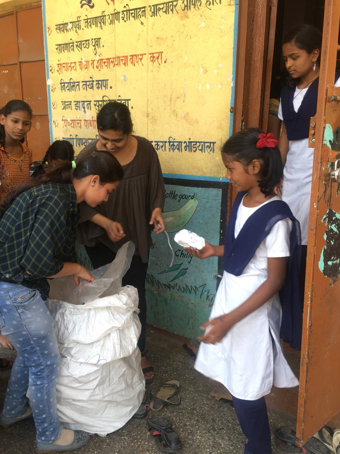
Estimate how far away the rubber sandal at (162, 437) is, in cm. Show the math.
Endpoints: (152, 417), (172, 453)
Actual size ~ 22.5 cm
Apparent size = sqrt((172 - 152)**2 + (453 - 417)**2) = 41 px
Focal length ~ 390 px
Depth = focal length * actual size / apparent size = 390 * 22.5 / 41 = 214.0 cm
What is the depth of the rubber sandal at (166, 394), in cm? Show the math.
Endpoints: (150, 397), (180, 398)
Actual size ~ 18.7 cm
Apparent size = sqrt((180 - 150)**2 + (398 - 397)**2) = 30 px
Depth = focal length * actual size / apparent size = 390 * 18.7 / 30 = 243.1 cm
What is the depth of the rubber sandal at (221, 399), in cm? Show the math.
Endpoints: (210, 393), (233, 403)
Actual size ~ 15.3 cm
Apparent size = sqrt((233 - 210)**2 + (403 - 393)**2) = 25 px
Depth = focal length * actual size / apparent size = 390 * 15.3 / 25 = 238.7 cm
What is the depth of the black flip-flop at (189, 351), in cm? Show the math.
Endpoints: (182, 344), (196, 356)
Actual size ~ 13.3 cm
Apparent size = sqrt((196 - 182)**2 + (356 - 344)**2) = 18 px
Depth = focal length * actual size / apparent size = 390 * 13.3 / 18 = 288.2 cm
